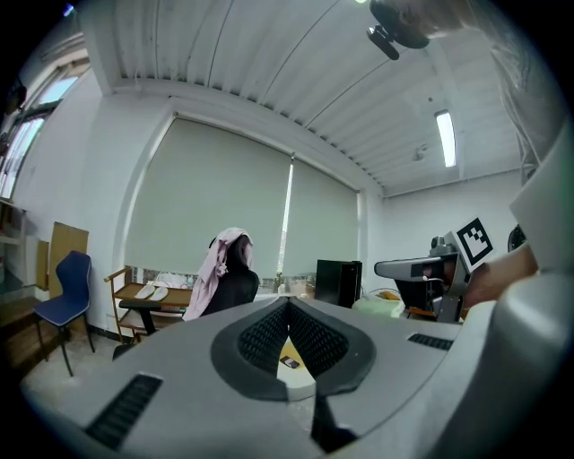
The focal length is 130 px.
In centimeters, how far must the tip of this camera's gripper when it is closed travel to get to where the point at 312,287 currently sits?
189.2

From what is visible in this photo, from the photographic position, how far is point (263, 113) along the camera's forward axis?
1482mm

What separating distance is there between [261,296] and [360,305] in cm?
132.2

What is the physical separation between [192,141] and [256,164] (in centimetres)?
86.9

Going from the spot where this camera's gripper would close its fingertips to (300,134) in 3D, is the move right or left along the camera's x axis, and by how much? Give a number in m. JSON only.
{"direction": "right", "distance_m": 0.206}

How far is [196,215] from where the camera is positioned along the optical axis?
50.49 inches

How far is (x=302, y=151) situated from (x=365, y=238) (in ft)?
6.74

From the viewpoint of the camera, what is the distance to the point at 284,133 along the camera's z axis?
5.557ft

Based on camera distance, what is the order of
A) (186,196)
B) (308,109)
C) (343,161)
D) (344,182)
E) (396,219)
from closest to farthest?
(186,196)
(308,109)
(343,161)
(344,182)
(396,219)

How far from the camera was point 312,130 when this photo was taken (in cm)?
183.2

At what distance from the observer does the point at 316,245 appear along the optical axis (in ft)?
6.71

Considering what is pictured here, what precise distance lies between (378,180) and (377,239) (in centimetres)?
147.5

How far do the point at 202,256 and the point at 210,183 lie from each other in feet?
2.69

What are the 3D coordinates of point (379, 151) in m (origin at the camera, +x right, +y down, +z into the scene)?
(1.725, -1.452, 2.009)

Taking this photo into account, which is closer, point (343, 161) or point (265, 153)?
point (265, 153)

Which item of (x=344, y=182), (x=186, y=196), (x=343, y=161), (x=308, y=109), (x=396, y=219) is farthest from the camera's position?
(x=396, y=219)

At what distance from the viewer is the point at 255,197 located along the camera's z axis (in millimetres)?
1638

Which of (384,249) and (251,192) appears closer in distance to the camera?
(251,192)

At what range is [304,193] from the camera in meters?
2.03

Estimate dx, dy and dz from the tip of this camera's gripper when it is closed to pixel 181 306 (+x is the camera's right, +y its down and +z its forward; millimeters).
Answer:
(-701, 450, 581)

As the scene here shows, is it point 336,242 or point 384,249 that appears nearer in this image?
point 336,242

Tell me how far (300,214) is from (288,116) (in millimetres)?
1475

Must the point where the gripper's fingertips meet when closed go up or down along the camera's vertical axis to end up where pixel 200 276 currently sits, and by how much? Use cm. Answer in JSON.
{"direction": "down", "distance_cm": 19.9}

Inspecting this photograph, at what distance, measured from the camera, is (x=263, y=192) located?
66.99 inches

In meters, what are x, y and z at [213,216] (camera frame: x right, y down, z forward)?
(-0.795, -0.149, 1.373)

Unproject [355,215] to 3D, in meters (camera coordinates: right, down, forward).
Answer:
(1.475, -0.312, 2.703)

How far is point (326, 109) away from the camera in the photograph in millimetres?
1442
